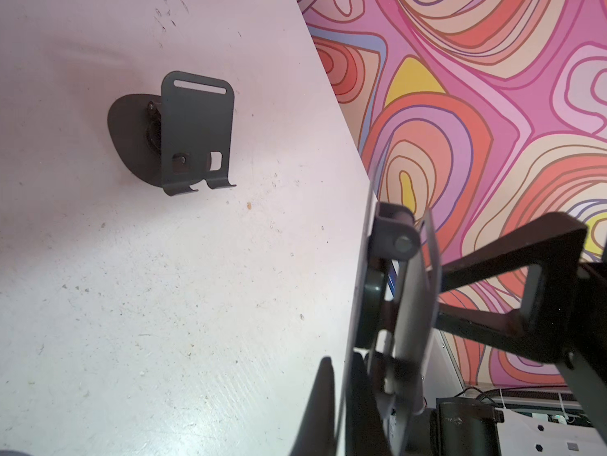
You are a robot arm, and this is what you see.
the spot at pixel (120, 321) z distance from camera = 20.8 cm
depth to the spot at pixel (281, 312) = 31.1 cm
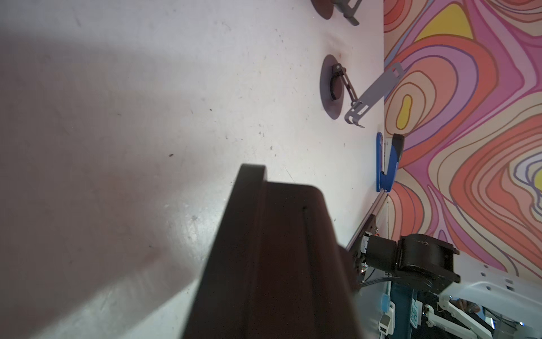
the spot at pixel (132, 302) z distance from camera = 10.6 cm
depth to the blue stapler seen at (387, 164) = 51.0 cm
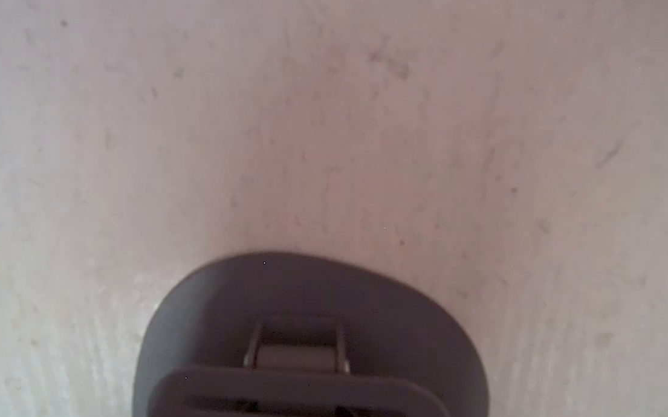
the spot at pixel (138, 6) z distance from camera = 7.5 cm
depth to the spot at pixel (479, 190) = 8.5 cm
